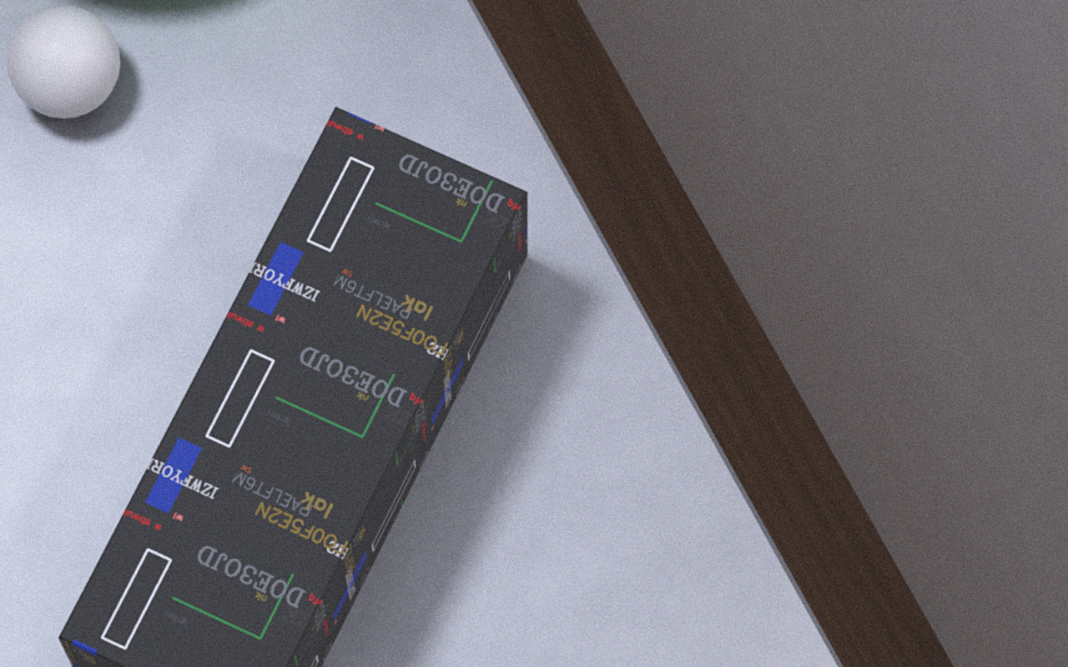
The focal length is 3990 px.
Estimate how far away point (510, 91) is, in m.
1.429
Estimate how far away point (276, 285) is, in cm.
133.4
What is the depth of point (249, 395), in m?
1.323
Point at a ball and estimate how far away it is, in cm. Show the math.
Location: (62, 62)
Edge pixels: (10, 79), (116, 44)
Apparent size = √((116 − 10)² + (79 − 44)²) = 112 px
Actual size ≈ 3.9 cm
Depth = focal length × actual size ÷ apparent size = 3990 × 3.9 ÷ 112 = 138.9 cm
